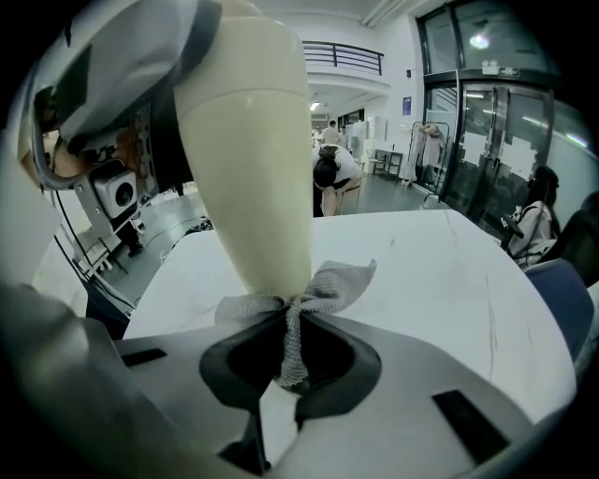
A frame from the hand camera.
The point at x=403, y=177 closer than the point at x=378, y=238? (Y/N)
N
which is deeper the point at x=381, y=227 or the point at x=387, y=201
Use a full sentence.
Of the point at x=381, y=227 and the point at x=387, y=201, the more remote from the camera is the point at x=387, y=201.
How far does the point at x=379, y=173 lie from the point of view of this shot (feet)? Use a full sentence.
Measured from the camera, the point at x=379, y=173 is 11.1 ft away.
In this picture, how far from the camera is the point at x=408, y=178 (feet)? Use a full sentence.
In camera coordinates, the point at x=408, y=178 has a depth of 8.4 ft.
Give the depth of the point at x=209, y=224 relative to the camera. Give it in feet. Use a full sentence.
The depth of the point at x=209, y=224 is 5.2 ft.
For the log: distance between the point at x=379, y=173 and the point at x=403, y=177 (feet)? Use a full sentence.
As the crow flies, the point at x=379, y=173 to the point at x=403, y=177 is 2.8 ft.
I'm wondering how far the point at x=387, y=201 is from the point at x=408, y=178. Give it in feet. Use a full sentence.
distance from the point at x=408, y=178 to the point at x=387, y=201 is roughly 4.3 ft
